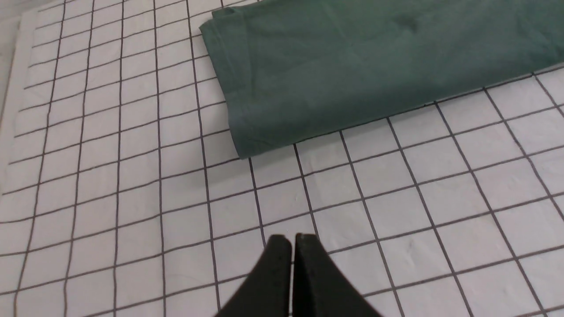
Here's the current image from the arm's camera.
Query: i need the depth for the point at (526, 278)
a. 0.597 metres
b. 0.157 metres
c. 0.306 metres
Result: c
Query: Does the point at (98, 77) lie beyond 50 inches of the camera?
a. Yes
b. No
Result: b
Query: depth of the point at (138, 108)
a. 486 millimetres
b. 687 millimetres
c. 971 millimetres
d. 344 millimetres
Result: a
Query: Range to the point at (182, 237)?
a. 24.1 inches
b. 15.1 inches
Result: b
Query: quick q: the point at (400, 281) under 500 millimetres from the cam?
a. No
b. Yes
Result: b
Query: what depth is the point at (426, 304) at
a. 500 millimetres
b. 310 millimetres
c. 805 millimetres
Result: b
